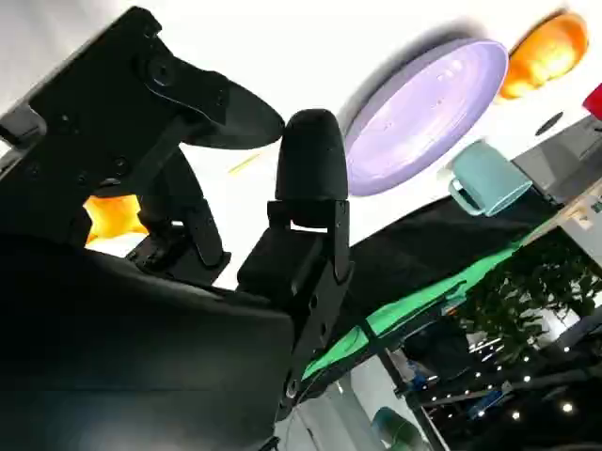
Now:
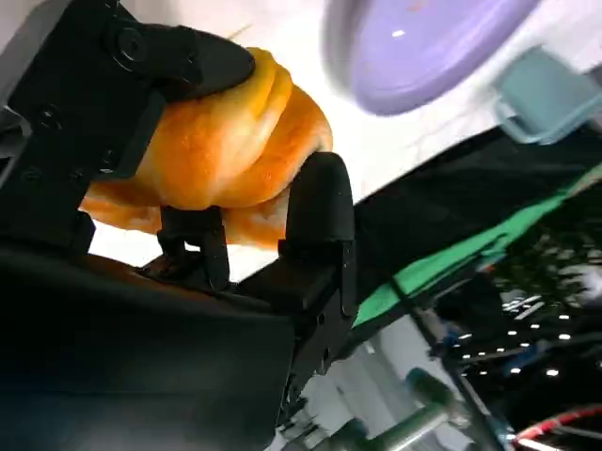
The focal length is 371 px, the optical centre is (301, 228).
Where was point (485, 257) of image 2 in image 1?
[449, 301]
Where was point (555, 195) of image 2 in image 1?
[508, 248]
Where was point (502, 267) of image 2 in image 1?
[467, 309]
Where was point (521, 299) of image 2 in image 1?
[485, 340]
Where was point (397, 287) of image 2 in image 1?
[367, 328]
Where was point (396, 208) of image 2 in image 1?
[368, 255]
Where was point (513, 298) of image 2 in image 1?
[477, 339]
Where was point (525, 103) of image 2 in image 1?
[471, 183]
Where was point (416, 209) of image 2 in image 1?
[386, 258]
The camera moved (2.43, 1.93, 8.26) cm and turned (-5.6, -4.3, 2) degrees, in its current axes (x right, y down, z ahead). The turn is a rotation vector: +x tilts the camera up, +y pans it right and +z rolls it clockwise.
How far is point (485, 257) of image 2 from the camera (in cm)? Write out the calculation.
Match in image 1: (449, 301)
Lens distortion: small
With the camera's turn undone = (449, 301) rotated by (5.6, 4.3, -2) degrees = (482, 260)
Shift in x = 482 - 485 = -3 px, too small to triangulate
Depth ≈ 133.2 cm
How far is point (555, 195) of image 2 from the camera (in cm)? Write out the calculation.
Match in image 1: (508, 248)
Lens distortion: small
With the camera's turn undone = (508, 248) rotated by (5.6, 4.3, -2) degrees = (546, 204)
Shift in x = 546 - 555 = -9 px, too small to triangulate
Depth ≈ 99.2 cm
